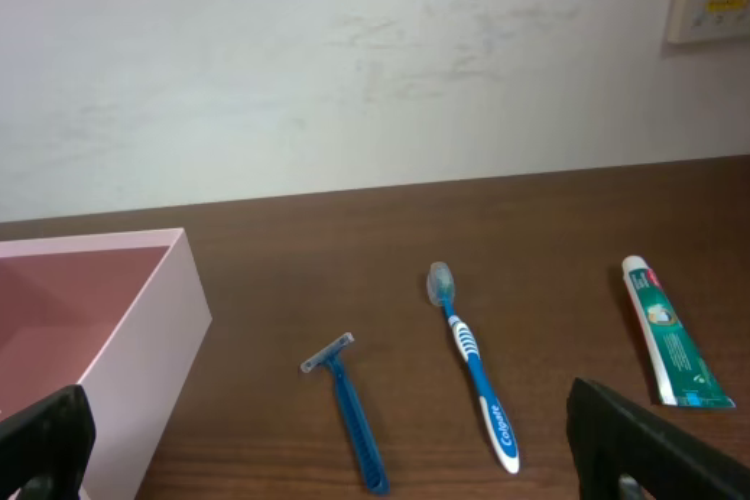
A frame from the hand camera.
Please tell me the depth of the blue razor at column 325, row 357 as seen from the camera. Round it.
14 inches
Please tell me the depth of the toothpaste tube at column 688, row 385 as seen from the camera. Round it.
11 inches
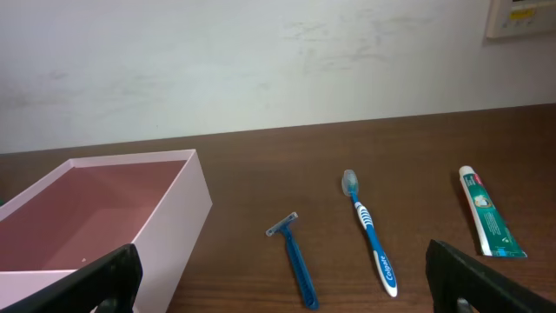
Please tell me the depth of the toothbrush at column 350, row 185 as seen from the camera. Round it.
15 inches
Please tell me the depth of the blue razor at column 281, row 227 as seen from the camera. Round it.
14 inches
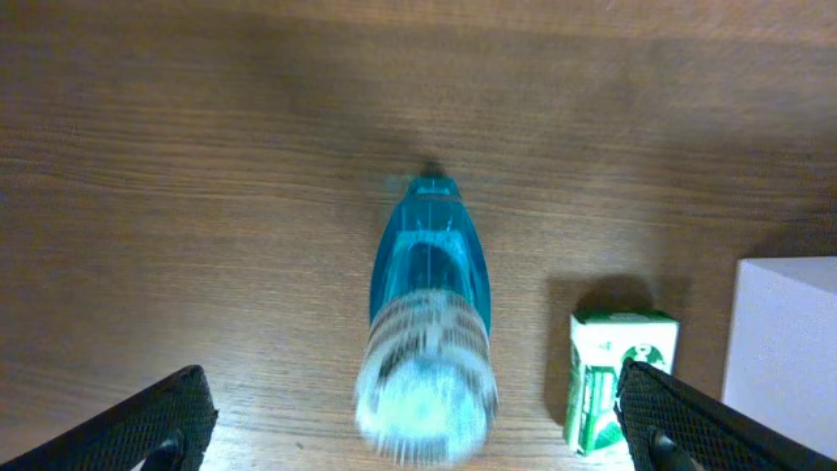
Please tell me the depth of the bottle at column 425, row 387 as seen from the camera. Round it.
4 inches
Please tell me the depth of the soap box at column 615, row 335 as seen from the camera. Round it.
9 inches
